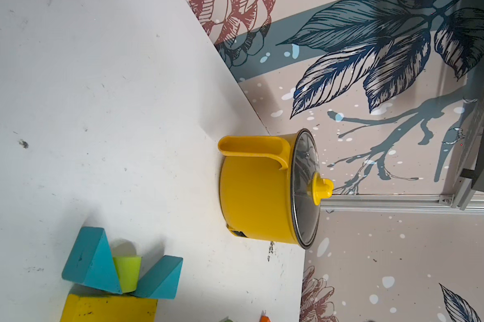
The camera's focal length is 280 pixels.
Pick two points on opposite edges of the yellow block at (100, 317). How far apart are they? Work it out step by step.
Physical size ≈ 8.8 cm
Edge pixels: (61, 316), (154, 319)
Size in the image = sqrt((154 - 61)^2 + (319 - 316)^2) = 93 px
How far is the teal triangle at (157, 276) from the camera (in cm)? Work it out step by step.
Physical size ≈ 4.5 cm
Edge pixels: (153, 299), (161, 258)
Size in the image = sqrt((161 - 153)^2 + (299 - 258)^2) = 42 px
Depth = focal length * physical size / size in the image = 280 * 4.5 / 42 = 30.0 cm
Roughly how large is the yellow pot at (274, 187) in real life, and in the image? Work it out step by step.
Physical size ≈ 17.1 cm
Edge pixels: (220, 197), (333, 186)
Size in the image = sqrt((333 - 220)^2 + (197 - 186)^2) = 114 px
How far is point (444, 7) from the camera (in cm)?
36.7
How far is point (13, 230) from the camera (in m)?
0.19
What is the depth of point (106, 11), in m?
0.26
